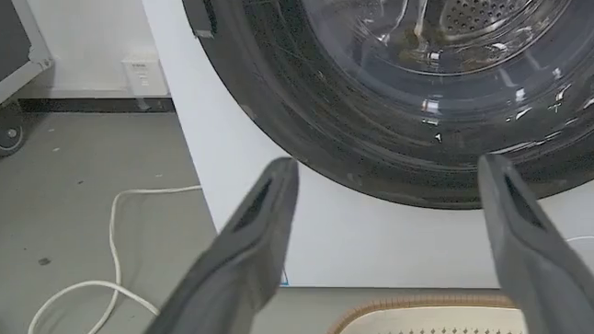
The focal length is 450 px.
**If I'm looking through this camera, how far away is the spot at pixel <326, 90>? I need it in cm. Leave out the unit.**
45.7

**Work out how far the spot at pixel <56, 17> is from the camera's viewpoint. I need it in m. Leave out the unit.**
1.140

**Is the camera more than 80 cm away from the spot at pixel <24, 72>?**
Yes.

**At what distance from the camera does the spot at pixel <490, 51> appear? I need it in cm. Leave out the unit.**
43.7

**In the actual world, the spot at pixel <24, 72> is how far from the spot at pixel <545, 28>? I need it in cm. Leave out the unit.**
113.2

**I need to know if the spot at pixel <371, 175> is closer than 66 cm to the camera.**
Yes.

